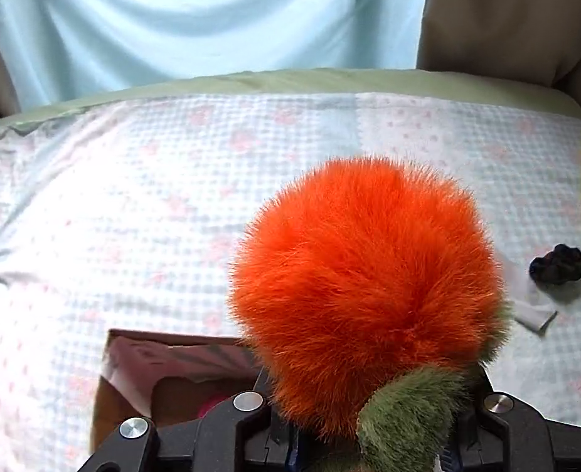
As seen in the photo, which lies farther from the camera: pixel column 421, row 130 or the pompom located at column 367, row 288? Pixel column 421, row 130.
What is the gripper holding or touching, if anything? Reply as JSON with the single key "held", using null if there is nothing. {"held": "fluffy orange and green object"}
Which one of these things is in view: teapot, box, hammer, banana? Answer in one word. Box
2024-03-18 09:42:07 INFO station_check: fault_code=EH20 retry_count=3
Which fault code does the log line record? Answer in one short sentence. The fault code is EH20.
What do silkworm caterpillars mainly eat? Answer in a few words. Mulberry leaves
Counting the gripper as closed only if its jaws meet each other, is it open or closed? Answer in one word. Open
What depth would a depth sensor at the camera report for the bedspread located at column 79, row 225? About 23.2in.
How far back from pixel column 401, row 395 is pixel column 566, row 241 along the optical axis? About 17.0in.
